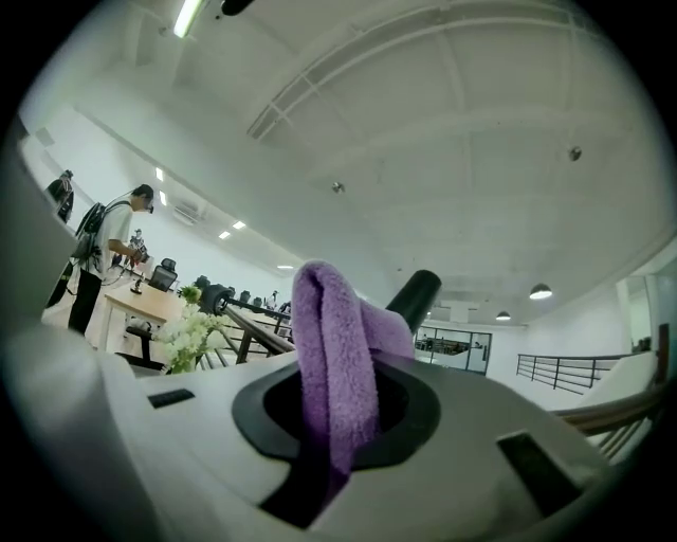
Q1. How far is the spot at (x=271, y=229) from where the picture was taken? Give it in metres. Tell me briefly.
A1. Maybe 2.41 m.

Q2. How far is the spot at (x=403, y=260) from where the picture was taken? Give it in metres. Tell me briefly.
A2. Maybe 4.06 m.

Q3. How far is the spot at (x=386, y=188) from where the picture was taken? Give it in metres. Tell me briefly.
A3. Maybe 2.52 m.

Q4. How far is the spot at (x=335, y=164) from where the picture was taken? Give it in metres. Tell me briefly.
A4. Maybe 2.35 m.

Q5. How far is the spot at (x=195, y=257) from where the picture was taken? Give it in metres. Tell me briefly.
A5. Maybe 4.18 m.

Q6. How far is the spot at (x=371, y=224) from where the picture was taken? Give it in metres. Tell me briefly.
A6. Maybe 3.33 m.

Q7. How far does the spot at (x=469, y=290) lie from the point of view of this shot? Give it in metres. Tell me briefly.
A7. Roughly 4.15 m from the viewpoint.

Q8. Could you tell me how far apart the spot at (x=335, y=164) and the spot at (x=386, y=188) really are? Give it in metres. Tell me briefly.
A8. My estimate is 0.95 m.

